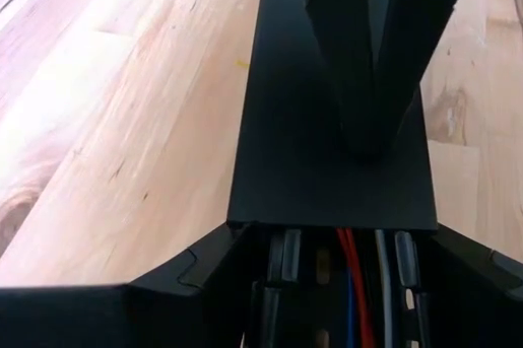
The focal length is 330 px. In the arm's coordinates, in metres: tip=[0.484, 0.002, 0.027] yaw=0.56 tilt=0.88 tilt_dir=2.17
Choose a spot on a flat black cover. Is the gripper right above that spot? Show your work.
Flat black cover: at (320, 176)
Spot straight below the gripper: (332, 226)
Error right in the image: about -0.004 m
Error up in the image: about 0.005 m
Image right, in the arm's axes = (cos(yaw), sin(yaw)) = (cos(0.56), sin(0.56)) = (0.847, 0.531)
Image up, in the arm's axes = (-sin(yaw), cos(yaw)) = (-0.531, 0.847)
Move = error right * image right + error up * image up = -0.004 * (0.847, 0.531) + 0.005 * (-0.531, 0.847) = (-0.006, 0.002) m
Target = tip + move = (0.484, 0.002) + (-0.006, 0.002) = (0.478, 0.004) m
Length of the move = sqrt((-0.006)^2 + 0.002^2) = 0.006 m
Lined up (within 0.02 m)? 0.006 < 0.02, so yes
